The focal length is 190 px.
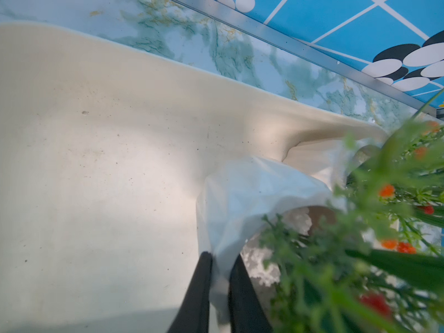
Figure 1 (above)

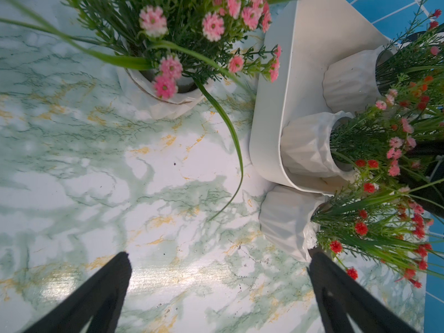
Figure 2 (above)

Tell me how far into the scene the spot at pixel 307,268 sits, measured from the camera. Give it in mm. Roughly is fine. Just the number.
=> 353
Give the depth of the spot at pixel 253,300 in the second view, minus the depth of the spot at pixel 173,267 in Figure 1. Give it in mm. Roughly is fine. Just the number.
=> 109
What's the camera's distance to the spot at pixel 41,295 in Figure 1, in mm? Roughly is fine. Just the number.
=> 145
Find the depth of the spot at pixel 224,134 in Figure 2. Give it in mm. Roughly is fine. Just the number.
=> 264
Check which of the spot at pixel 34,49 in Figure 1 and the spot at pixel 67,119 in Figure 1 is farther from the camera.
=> spot at pixel 67,119 in Figure 1
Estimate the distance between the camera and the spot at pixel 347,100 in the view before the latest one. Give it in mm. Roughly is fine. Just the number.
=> 299
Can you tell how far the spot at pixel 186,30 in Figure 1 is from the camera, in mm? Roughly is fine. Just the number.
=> 190
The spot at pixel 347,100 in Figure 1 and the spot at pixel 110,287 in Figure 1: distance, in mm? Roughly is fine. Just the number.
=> 382
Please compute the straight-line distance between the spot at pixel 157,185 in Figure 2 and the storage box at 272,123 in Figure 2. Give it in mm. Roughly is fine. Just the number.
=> 154
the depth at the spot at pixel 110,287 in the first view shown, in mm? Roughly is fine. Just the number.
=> 164
